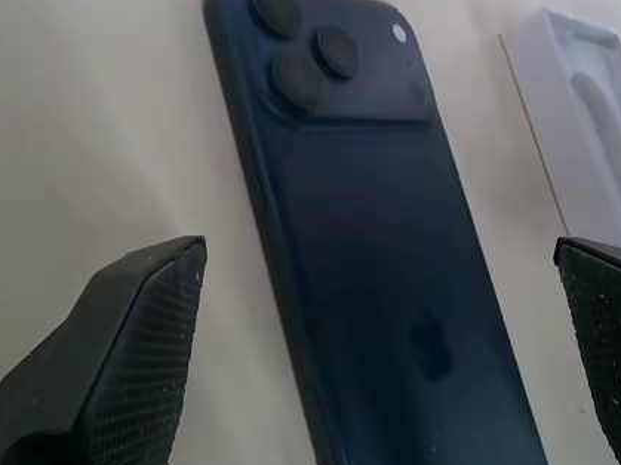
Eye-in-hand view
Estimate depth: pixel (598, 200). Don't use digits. Twenty-three centimetres
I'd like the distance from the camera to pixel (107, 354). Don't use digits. Seven centimetres
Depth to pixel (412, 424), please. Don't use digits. Fourteen centimetres
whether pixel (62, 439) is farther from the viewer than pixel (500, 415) Nope
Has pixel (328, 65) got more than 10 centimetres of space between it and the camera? Yep
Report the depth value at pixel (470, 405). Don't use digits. Sixteen centimetres
